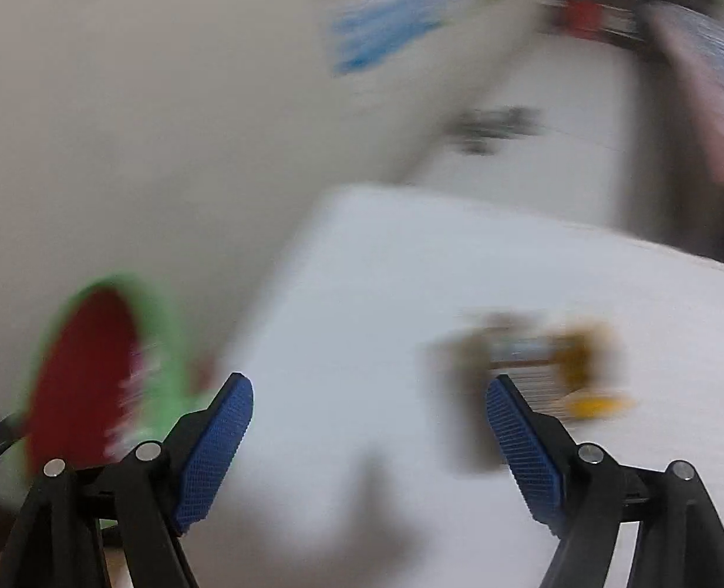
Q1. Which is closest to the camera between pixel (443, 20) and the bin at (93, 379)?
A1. The bin at (93, 379)

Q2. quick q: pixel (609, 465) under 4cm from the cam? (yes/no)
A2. No

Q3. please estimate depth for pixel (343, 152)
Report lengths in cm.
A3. 73.5cm

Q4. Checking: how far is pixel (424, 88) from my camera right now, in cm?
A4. 87.2cm

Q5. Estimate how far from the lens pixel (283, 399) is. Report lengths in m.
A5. 0.223m

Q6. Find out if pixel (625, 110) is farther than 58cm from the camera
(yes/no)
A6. Yes

